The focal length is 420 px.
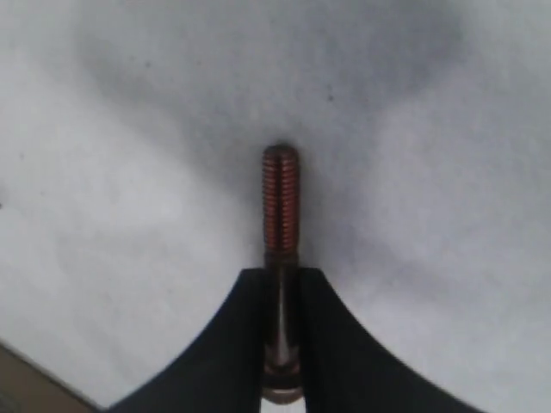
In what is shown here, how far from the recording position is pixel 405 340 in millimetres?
124

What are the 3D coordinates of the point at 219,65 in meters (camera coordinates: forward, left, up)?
(0.104, 0.014, 0.030)

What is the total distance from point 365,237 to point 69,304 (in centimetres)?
13.3

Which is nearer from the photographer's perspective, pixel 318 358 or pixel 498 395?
pixel 318 358

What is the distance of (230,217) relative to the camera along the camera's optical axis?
0.411 feet

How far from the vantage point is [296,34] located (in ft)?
0.309

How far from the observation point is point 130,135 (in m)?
0.124

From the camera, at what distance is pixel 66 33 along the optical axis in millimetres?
116

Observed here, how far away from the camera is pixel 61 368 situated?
8.21 inches

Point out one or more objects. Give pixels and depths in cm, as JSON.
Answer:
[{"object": "reddish-brown bolt", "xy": [281, 202], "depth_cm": 10.4}]

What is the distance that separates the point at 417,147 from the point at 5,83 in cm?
12.3

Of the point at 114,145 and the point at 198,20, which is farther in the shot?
the point at 114,145

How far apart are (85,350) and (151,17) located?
0.506 ft

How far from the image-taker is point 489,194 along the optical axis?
0.095m

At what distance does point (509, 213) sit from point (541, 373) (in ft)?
0.165

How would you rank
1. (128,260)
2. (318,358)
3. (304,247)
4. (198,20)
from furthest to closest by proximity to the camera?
(128,260)
(304,247)
(198,20)
(318,358)

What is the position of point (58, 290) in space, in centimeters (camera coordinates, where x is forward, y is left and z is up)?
(17.6, 8.9, -4.2)

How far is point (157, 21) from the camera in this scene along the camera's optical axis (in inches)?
4.12
